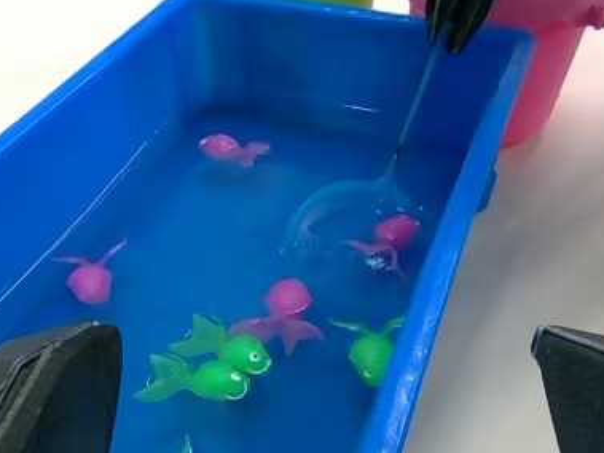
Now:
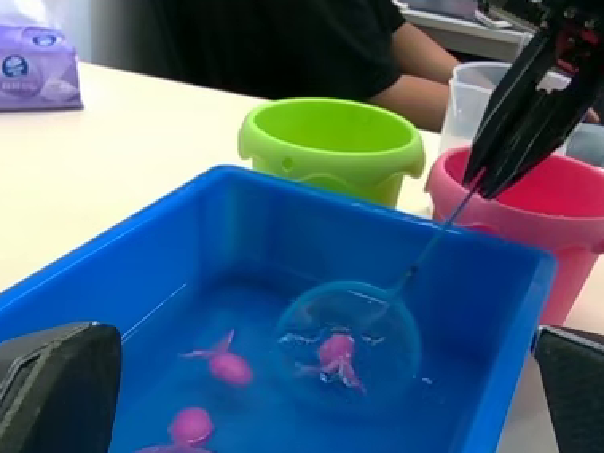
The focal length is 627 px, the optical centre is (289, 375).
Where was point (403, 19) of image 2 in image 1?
out of view
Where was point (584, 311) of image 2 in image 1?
[574, 100]
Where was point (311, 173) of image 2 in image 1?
out of view
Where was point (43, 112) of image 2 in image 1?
out of view
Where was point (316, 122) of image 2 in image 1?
out of view
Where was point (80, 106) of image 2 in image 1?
out of view
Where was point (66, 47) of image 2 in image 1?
out of view
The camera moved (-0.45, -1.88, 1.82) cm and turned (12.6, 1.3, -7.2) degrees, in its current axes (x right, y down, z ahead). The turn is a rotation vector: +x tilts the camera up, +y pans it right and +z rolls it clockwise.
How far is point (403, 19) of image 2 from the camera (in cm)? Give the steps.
Same point in image 1: out of view, so can't triangulate
Depth ≈ 102.7 cm
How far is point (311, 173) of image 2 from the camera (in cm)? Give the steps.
Same point in image 1: out of view, so can't triangulate
Depth ≈ 33.8 cm
